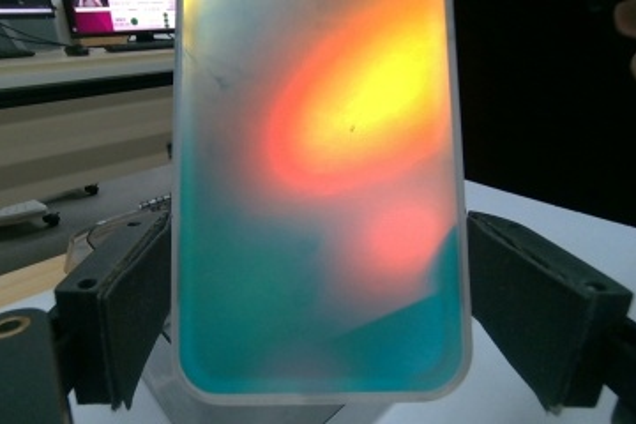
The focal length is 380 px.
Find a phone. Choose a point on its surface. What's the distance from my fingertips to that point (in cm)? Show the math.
Where the fingertips would meet: pixel (310, 234), depth ≈ 11.2 cm
Phone: pixel (320, 315), depth ≈ 8.3 cm
Forward = object depth - fingertip depth = 8.3 - 11.2 = -2.9 cm
Right of the fingertips ≈ -0.1 cm
Down from the fingertips ≈ 1.6 cm
Distance = sqrt(forward^2 + right^2 + down^2) = sqrt((-2.9)^2 + (-0.1)^2 + 1.6^2) = 3.3 cm
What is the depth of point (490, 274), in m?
0.088
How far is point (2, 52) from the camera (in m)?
1.281
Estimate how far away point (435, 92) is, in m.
0.087
